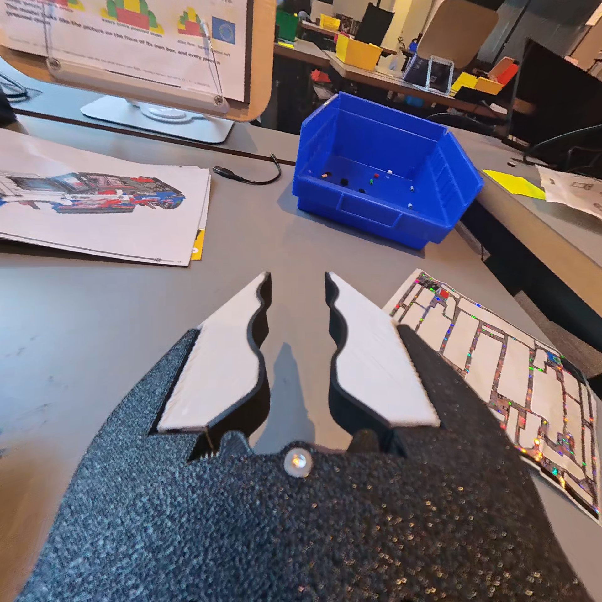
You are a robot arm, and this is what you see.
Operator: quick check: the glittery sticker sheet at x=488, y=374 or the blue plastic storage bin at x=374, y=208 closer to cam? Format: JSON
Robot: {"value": "glittery sticker sheet"}
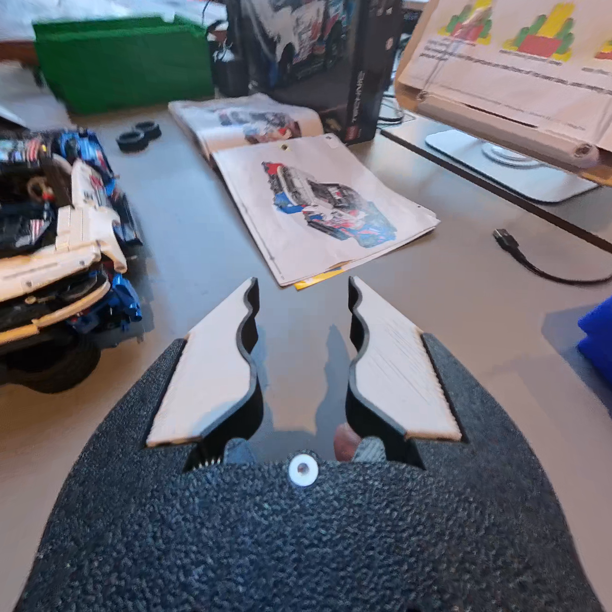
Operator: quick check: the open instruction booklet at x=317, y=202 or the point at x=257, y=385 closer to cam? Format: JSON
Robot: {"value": "point at x=257, y=385"}
